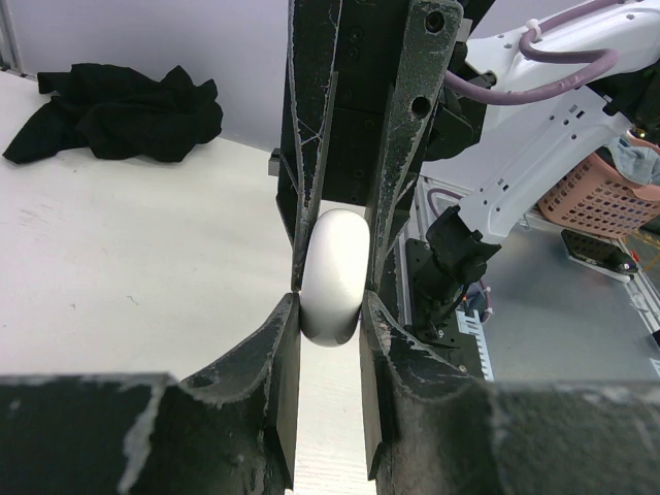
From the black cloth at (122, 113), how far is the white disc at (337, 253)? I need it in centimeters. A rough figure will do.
Roughly 57 cm in a straight line.

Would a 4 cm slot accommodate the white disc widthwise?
Yes

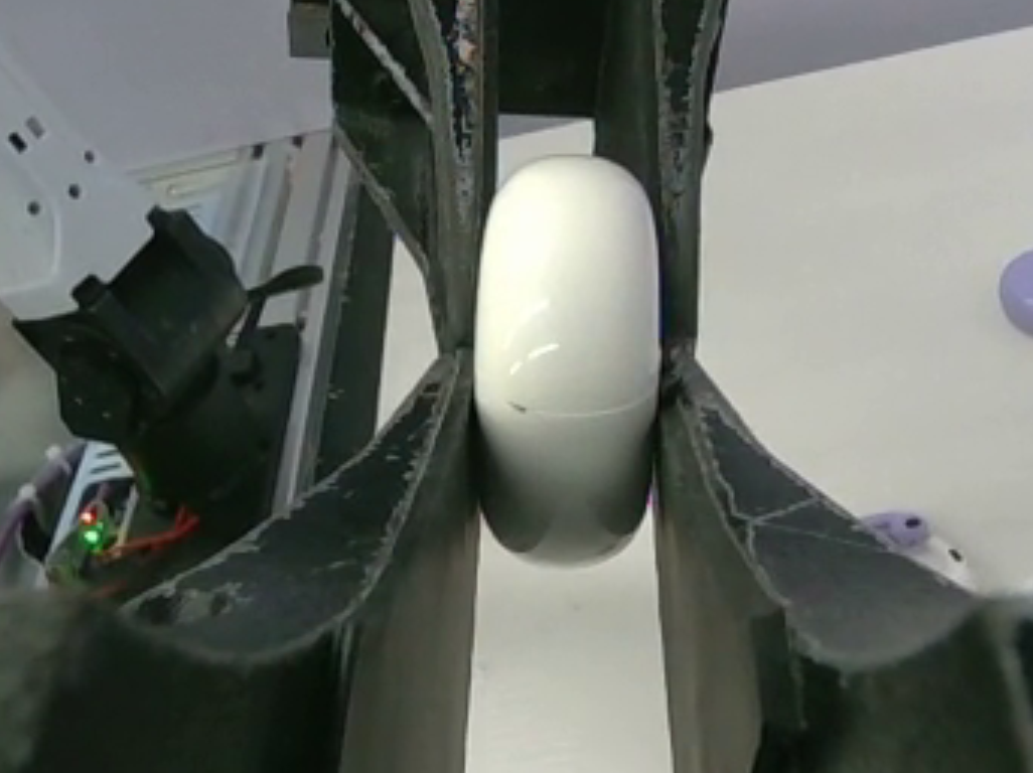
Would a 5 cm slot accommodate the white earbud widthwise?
Yes

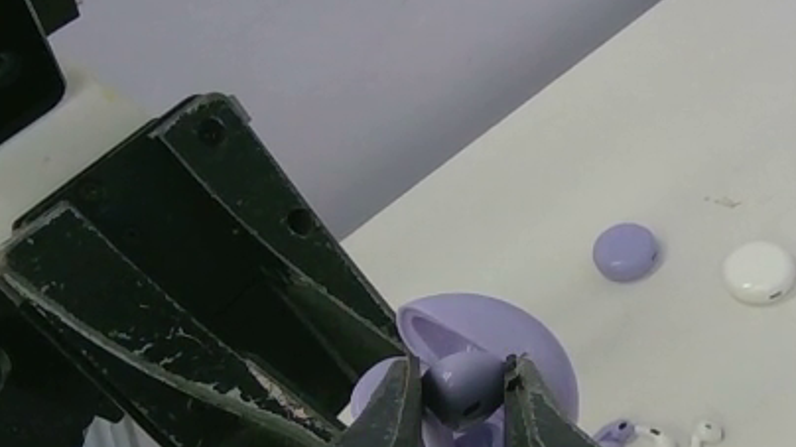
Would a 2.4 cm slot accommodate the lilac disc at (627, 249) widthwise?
No

